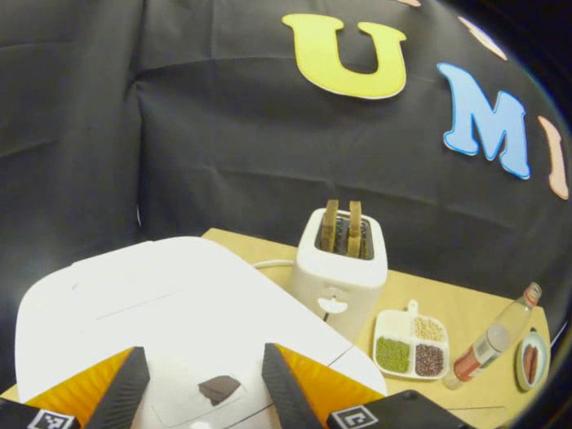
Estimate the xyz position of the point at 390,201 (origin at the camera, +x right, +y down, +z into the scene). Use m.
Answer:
(0.287, -0.047, 0.669)

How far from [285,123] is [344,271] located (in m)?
0.488

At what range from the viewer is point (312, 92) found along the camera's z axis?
615 mm

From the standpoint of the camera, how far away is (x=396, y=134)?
1.976 ft

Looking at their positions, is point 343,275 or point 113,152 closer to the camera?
point 343,275

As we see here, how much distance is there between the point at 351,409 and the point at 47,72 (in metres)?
0.892

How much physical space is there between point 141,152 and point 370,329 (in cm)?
88.6

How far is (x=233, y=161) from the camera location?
728 millimetres

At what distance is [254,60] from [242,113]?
0.617ft

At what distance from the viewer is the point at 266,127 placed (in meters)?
0.674

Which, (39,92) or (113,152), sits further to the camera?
(113,152)

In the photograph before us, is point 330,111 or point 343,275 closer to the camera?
point 343,275

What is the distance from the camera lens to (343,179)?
683 mm

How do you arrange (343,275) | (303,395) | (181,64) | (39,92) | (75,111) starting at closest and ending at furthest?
(303,395)
(343,275)
(39,92)
(75,111)
(181,64)

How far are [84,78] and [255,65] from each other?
0.506 m

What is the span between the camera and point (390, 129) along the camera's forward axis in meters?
0.603

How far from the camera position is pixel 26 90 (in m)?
0.344

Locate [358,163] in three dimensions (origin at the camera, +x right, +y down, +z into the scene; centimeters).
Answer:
(19.6, -15.1, 65.8)

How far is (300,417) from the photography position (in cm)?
7.4

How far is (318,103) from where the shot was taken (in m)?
0.623

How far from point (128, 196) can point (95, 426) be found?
2.895 feet

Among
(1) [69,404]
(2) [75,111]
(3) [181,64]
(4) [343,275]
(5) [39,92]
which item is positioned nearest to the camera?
(1) [69,404]

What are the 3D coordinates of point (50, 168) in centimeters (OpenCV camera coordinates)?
(-61.1, -17.3, 48.4)
